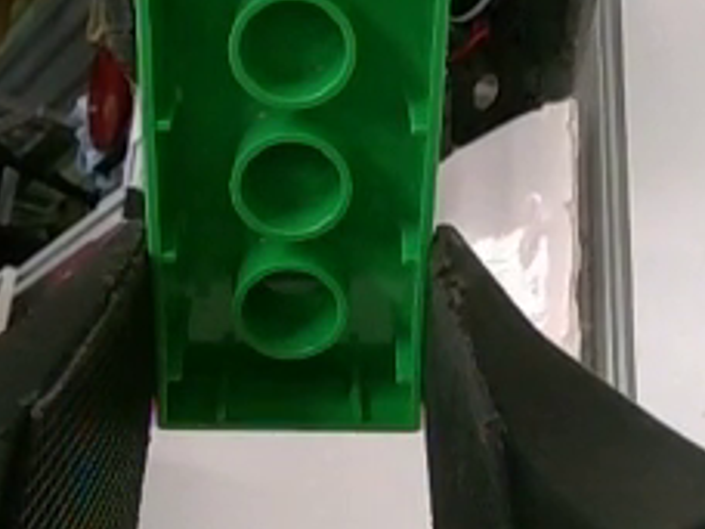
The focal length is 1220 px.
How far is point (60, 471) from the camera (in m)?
0.091
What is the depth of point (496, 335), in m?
0.107
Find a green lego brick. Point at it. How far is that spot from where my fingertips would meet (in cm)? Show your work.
Where the fingertips would meet: at (295, 249), depth ≈ 14.9 cm
Green lego brick: at (295, 4), depth ≈ 12.5 cm
Forward = object depth - fingertip depth = 12.5 - 14.9 = -2.4 cm
Right of the fingertips ≈ 0.1 cm
Down from the fingertips ≈ -2.8 cm
Total distance = √(forward² + right² + down²) = √((-2.4)² + 0.1² + (-2.8)²) = 3.7 cm
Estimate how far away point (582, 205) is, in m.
0.580
